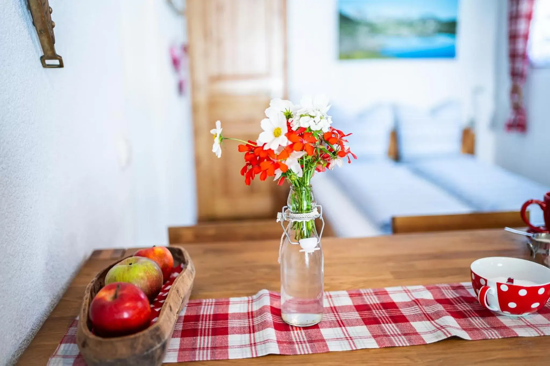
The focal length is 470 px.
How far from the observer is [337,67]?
3861 millimetres

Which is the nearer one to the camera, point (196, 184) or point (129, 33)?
point (129, 33)

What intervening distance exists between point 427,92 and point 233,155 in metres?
1.68

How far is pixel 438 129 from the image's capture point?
3.57m

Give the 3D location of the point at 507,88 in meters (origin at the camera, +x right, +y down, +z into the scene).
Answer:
(1.88, -0.77, 3.83)

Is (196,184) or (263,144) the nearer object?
(263,144)

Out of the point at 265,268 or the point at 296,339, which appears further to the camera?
the point at 265,268

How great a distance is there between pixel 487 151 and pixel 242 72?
2.19m

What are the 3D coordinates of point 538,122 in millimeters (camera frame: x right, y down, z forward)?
(1913, -440, 3432)

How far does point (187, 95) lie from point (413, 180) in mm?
1785

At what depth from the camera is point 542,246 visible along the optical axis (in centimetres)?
116

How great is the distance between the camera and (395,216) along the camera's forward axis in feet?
5.43

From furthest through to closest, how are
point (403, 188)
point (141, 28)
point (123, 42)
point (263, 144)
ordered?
point (403, 188) → point (141, 28) → point (123, 42) → point (263, 144)

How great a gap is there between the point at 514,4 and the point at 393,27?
888 millimetres

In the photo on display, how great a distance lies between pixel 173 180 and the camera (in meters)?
2.88

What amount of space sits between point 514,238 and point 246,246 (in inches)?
30.3

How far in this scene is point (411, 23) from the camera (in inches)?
146

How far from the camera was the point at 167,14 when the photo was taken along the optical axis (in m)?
2.72

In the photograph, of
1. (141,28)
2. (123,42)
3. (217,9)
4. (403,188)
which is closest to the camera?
(123,42)

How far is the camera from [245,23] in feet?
11.8

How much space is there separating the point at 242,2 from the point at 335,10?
2.47 ft

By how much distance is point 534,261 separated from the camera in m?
1.17

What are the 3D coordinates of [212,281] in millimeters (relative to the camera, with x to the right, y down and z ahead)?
(-150, 236, 1127)
